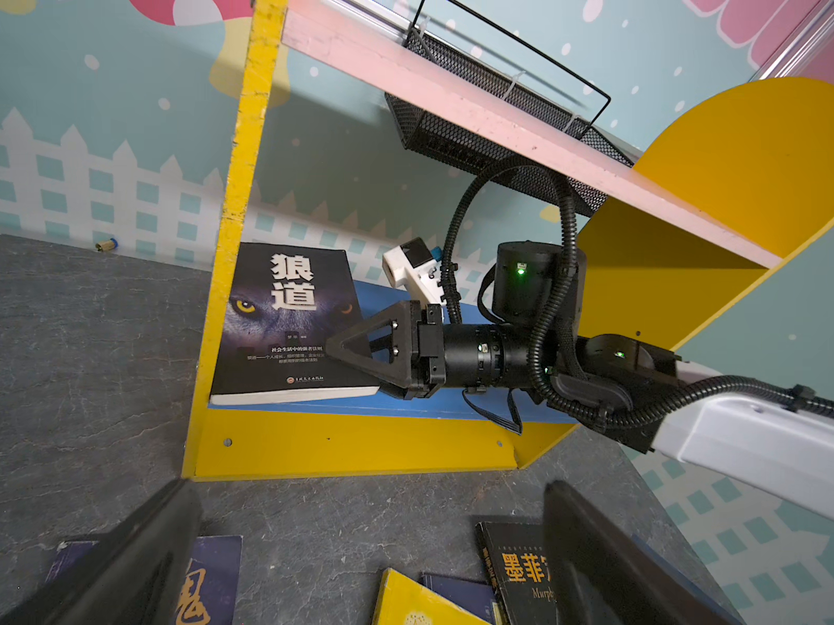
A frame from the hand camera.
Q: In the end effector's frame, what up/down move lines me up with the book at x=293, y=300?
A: Move 7.7 centimetres down.
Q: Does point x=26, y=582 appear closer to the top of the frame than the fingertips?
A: No.
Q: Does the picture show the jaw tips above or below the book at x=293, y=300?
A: In the picture, the jaw tips are below the book at x=293, y=300.
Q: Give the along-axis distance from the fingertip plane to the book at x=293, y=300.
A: That'd be 27.2 centimetres.
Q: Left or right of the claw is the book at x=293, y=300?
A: Left.
